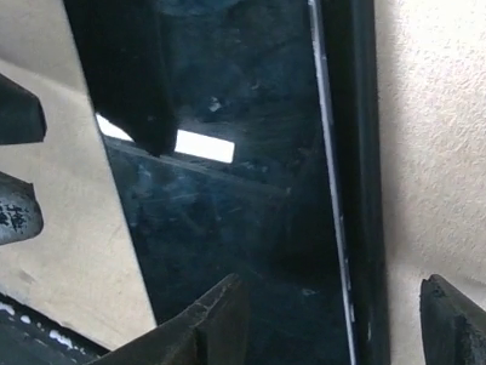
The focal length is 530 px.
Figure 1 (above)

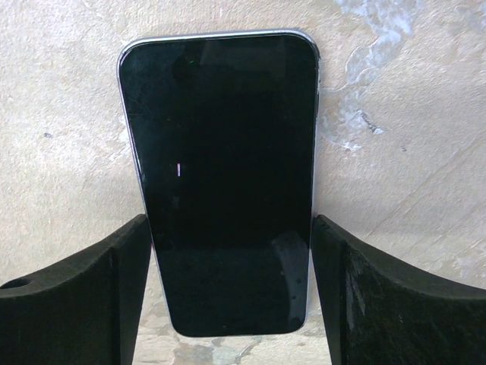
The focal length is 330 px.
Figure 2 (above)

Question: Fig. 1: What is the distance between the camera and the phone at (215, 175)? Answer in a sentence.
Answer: That's 0.168 m.

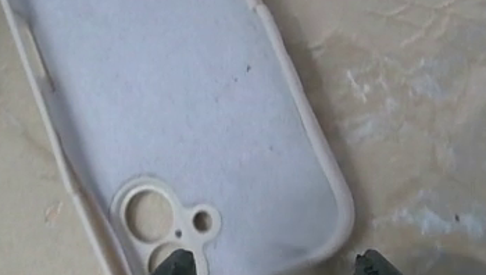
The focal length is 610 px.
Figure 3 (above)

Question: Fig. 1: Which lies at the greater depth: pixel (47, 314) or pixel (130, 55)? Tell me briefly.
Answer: Farther: pixel (47, 314)

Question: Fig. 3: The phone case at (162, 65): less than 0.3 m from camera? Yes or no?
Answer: yes

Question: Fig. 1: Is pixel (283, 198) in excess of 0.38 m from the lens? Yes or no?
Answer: no

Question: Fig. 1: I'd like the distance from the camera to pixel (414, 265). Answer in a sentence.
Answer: That's 0.157 m.

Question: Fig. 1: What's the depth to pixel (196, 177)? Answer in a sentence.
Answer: The camera is 0.172 m from pixel (196, 177).

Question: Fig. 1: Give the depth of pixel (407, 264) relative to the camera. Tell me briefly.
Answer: Depth: 0.158 m.

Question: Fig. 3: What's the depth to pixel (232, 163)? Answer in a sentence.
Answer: Pixel (232, 163) sits about 0.180 m away.

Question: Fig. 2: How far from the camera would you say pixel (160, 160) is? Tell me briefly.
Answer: Somewhere near 0.132 m.

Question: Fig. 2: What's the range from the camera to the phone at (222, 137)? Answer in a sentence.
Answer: It's 0.128 m away.

